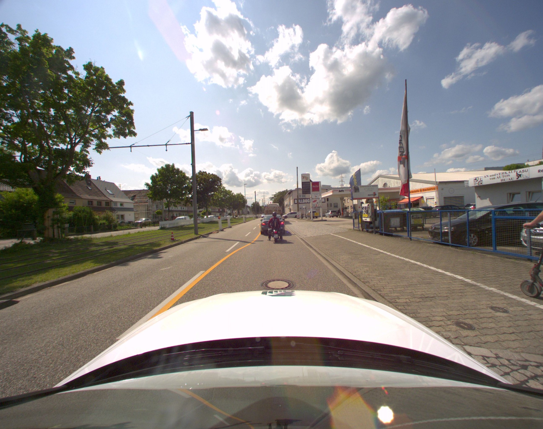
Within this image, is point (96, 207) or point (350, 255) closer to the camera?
point (350, 255)

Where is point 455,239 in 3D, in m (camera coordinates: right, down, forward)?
(5.81, 0.84, 6.55)

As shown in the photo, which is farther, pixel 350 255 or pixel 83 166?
pixel 83 166

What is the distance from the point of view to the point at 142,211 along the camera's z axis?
5376cm

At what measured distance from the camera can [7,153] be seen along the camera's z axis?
15989mm

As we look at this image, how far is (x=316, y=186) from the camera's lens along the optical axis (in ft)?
105

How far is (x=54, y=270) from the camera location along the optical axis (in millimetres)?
6565

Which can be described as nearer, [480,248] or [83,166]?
[480,248]

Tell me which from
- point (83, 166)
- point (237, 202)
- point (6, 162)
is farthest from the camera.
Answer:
point (237, 202)

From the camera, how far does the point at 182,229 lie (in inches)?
1063

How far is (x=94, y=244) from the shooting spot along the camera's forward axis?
45.0 feet

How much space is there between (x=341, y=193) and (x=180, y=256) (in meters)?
31.3

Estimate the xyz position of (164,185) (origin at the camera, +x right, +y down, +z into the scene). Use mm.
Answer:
(-16036, -3952, 29372)

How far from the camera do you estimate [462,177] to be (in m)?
30.9

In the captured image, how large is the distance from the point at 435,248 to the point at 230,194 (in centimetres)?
6353

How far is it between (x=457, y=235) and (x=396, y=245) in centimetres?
184

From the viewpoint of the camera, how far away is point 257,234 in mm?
15510

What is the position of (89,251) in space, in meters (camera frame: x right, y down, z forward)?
(-10.00, 2.00, 10.91)

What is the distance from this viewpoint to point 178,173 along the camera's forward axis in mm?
31094

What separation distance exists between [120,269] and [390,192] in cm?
4025

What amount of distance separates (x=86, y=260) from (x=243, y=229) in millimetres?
14208

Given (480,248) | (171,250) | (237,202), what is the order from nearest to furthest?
(480,248)
(171,250)
(237,202)

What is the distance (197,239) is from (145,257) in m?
6.23
